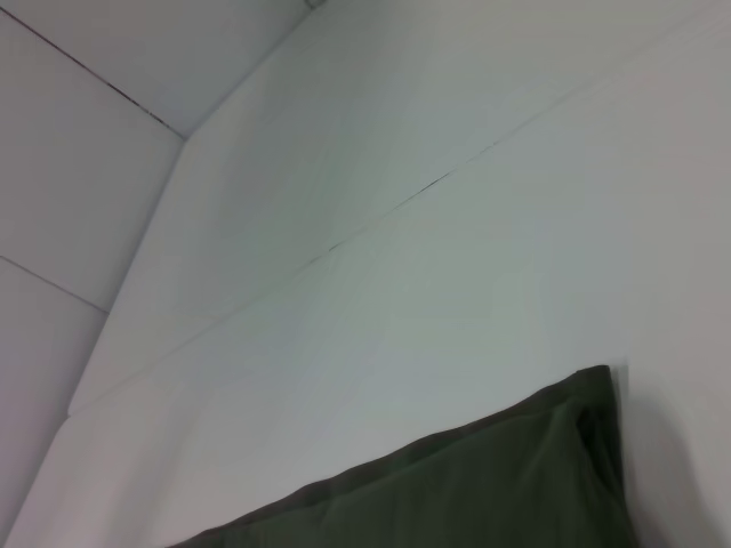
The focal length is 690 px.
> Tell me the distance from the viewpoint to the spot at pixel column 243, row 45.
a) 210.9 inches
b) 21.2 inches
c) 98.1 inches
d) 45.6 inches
d
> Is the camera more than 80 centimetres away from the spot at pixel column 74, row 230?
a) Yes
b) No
a
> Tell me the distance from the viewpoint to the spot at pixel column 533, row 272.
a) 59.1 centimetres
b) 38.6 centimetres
b
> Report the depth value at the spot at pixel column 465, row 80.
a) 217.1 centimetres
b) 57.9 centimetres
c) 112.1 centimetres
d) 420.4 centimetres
b
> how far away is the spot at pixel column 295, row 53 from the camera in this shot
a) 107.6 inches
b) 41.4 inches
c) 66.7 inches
b
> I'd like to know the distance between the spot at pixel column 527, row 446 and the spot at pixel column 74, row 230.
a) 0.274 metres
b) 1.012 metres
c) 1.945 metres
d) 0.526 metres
b
